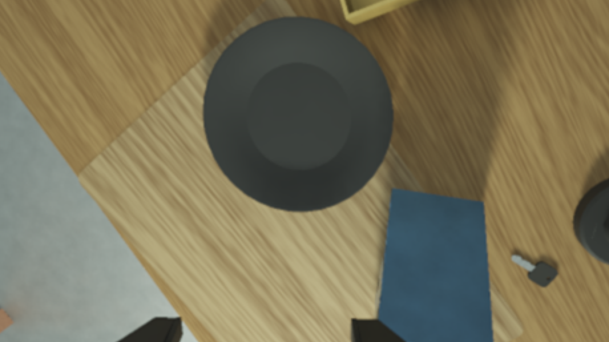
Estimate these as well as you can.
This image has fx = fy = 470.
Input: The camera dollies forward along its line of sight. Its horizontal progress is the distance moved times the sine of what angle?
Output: about 17 deg
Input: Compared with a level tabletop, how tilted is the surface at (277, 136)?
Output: about 0 deg
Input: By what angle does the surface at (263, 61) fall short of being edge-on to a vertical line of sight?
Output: about 67 deg
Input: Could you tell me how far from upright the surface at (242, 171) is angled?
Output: about 63 deg
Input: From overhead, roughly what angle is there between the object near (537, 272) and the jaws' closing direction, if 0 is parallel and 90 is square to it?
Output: about 30 deg
